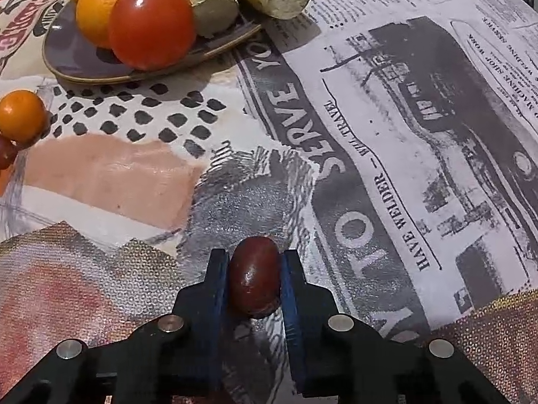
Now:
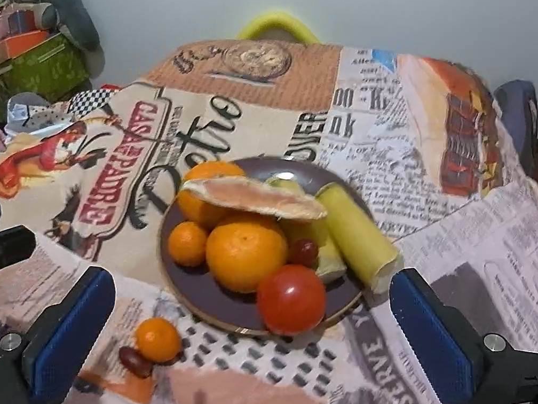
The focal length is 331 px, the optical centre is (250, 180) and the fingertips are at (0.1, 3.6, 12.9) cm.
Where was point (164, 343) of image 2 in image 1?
[20, 112]
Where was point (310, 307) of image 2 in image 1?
[169, 24]
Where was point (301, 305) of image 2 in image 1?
[153, 20]
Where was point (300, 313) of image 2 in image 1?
[153, 31]
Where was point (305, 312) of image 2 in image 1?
[160, 30]
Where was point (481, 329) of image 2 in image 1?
[454, 86]
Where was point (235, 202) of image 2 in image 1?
out of view
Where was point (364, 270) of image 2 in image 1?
out of view
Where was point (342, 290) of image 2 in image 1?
[238, 29]
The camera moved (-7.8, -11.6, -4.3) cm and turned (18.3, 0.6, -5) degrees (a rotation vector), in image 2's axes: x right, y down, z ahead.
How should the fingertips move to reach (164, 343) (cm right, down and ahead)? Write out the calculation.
In image 1: (20, 112)
Lens distortion: too large to triangulate
Depth ≈ 20.9 cm
Right of the camera ≈ -6.1 cm
Down from the camera ≈ 11.5 cm
From the fingertips = (right, down, depth) − fingertips = (-6.1, 11.5, 20.9) − (0.1, 3.6, 12.9) = (-6.2, 7.9, 8.0) cm
Between the fingers? no
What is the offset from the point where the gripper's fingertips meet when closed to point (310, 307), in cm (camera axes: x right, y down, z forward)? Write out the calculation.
In image 1: (169, 24)
Lens distortion: too large to triangulate
Depth ≈ 20.0 cm
Right of the camera ≈ 3.9 cm
Down from the camera ≈ 8.1 cm
From the fingertips = (right, down, depth) − fingertips = (3.9, 8.1, 20.0) − (0.1, 3.6, 12.9) = (3.8, 4.5, 7.1) cm
Between the fingers? no
